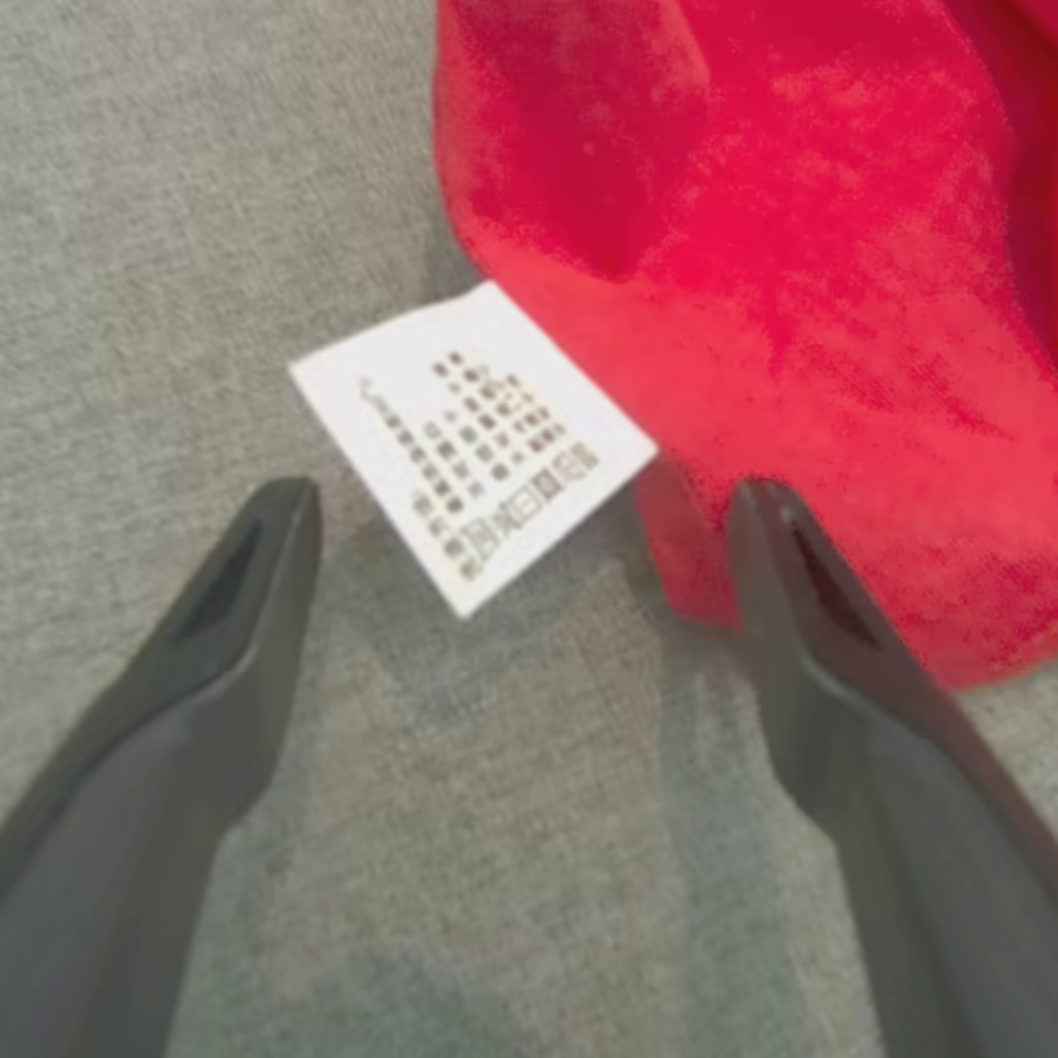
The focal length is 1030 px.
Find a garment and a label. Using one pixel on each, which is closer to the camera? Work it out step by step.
Garment: pixel (1040, 152), depth ≈ 12.4 cm
Label: pixel (473, 443), depth ≈ 9.7 cm
Compare the depths: 9.7 < 12.4
Closer to the camera: label
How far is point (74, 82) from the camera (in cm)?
15.3
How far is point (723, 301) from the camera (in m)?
0.122
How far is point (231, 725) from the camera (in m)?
0.079
